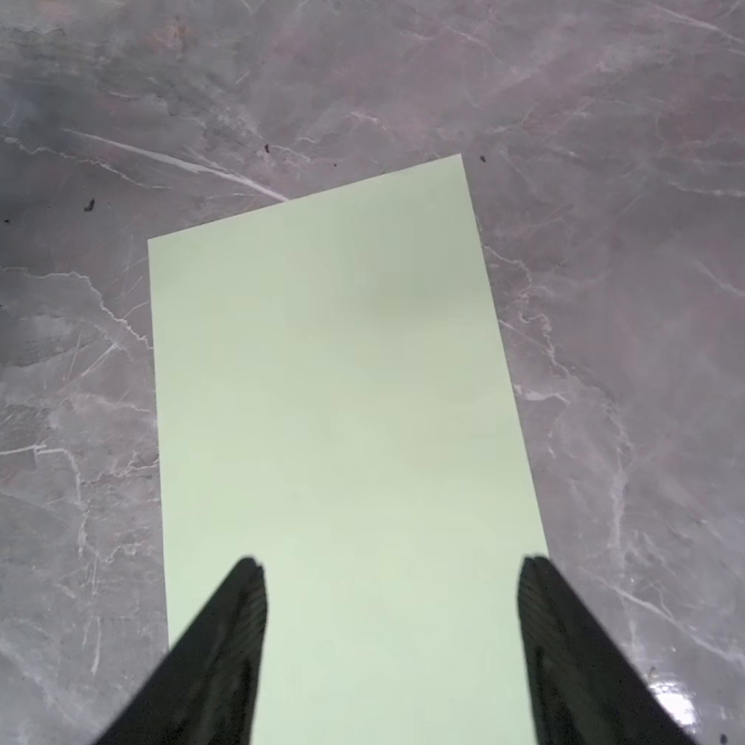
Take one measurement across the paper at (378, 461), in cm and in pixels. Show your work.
Physical size ≈ 20.8 cm
Edges: (160, 472), (525, 455)
Size in pixels = sqrt((525 - 160)^2 + (472 - 455)^2) = 365 px
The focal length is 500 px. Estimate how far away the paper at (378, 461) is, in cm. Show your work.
Depth = focal length * physical size / size in pixels = 500 * 20.8 / 365 = 28.5 cm
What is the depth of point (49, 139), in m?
0.363
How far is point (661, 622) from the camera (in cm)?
22.9
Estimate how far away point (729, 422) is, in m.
0.240
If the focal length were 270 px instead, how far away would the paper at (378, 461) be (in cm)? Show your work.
Depth = focal length * physical size / size in pixels = 270 * 20.8 / 365 = 15.4 cm
